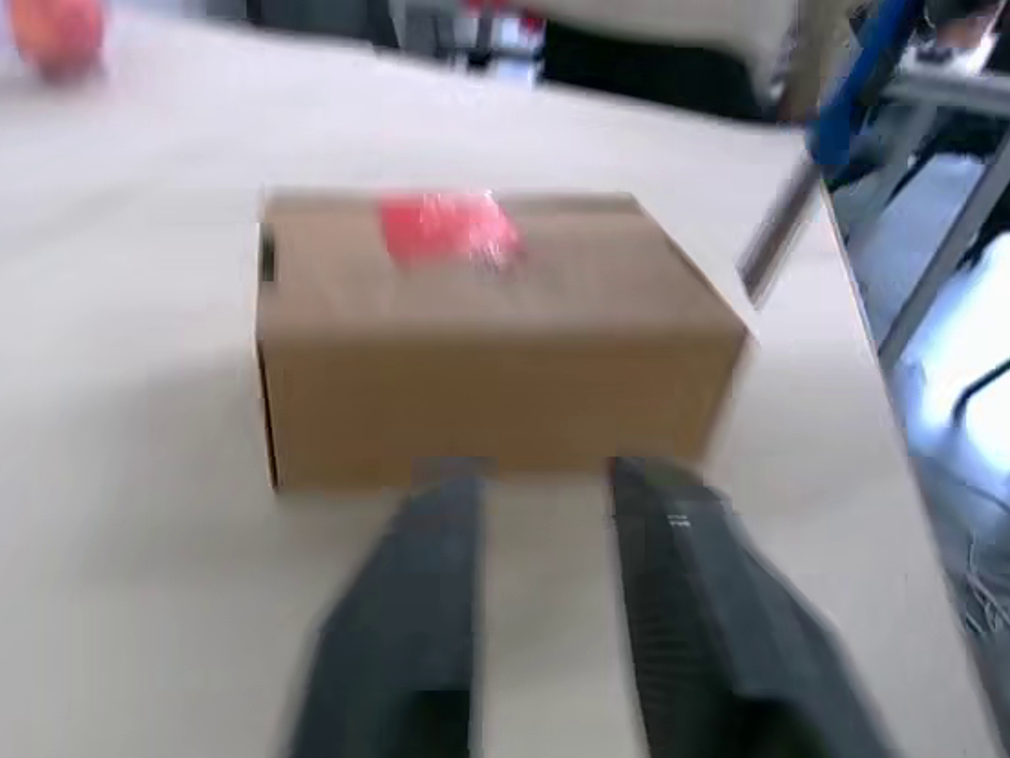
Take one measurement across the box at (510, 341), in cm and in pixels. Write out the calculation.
True span ≈ 13.8 cm
Endpoints: (258, 341), (744, 341)
Apparent span = 744 - 258 = 486 px
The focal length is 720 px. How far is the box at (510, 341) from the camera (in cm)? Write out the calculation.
Depth = focal length * true span / apparent span = 720 * 13.8 / 486 = 20.4 cm
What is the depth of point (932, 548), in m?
0.239
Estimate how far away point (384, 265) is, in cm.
21.8
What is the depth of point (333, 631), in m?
0.063
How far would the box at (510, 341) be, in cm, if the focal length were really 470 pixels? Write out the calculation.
Depth = focal length * true span / apparent span = 470 * 13.8 / 486 = 13.3 cm
